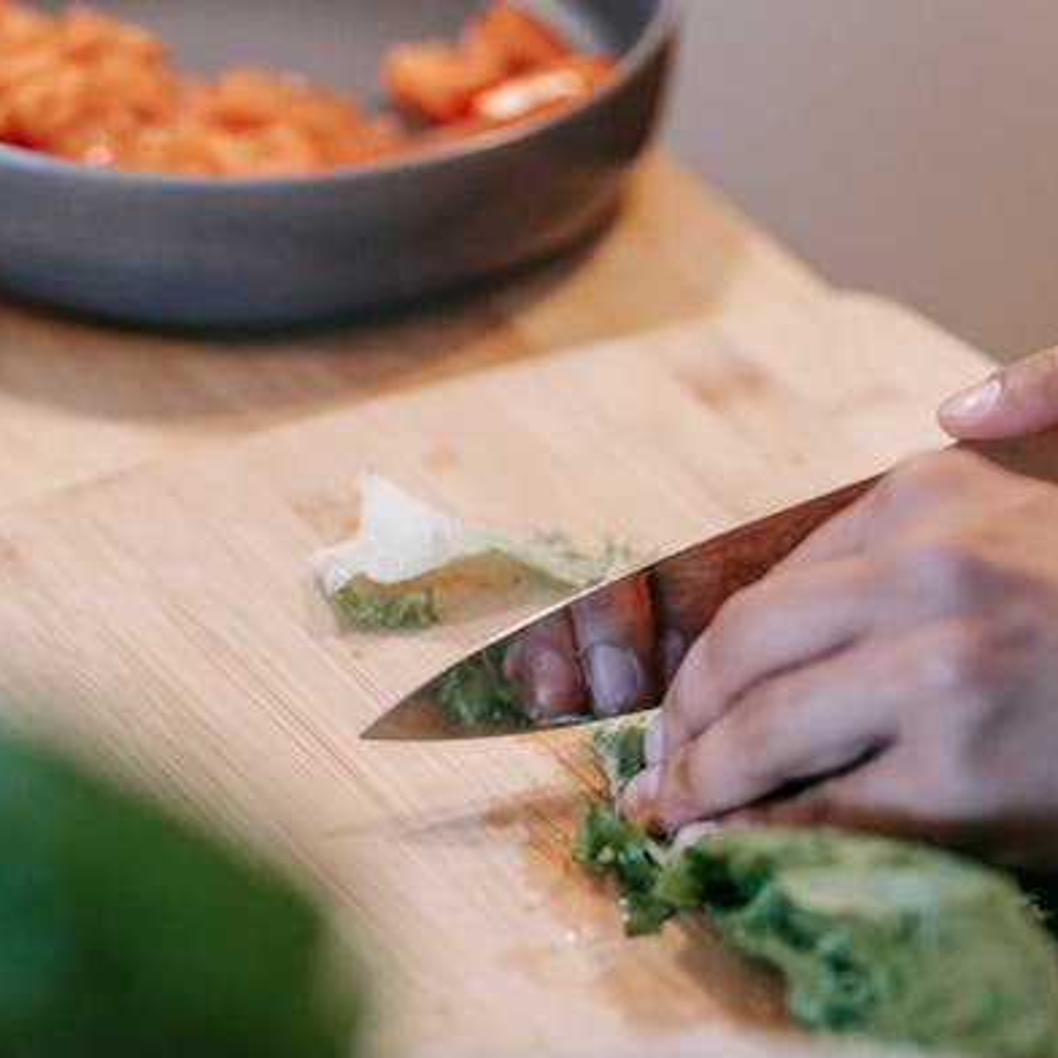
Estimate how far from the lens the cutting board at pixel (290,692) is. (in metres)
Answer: 0.885m
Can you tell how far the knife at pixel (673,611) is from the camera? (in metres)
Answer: 0.861m
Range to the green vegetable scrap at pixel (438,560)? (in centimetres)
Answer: 91.1cm
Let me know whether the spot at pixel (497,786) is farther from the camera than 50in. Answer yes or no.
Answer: no
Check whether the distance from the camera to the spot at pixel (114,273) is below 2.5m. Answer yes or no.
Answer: yes
